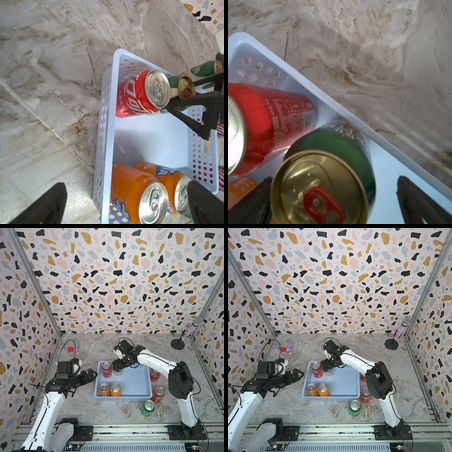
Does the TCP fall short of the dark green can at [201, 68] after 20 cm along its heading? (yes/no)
yes
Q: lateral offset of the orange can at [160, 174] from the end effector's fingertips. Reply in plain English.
My estimate is 6.0 cm to the right.
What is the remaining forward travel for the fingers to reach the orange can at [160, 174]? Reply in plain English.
8.9 cm in the pointing direction.
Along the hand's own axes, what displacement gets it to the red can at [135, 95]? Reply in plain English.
1.3 cm to the right, 3.2 cm up and 11.3 cm forward to reach the red can at [135, 95].
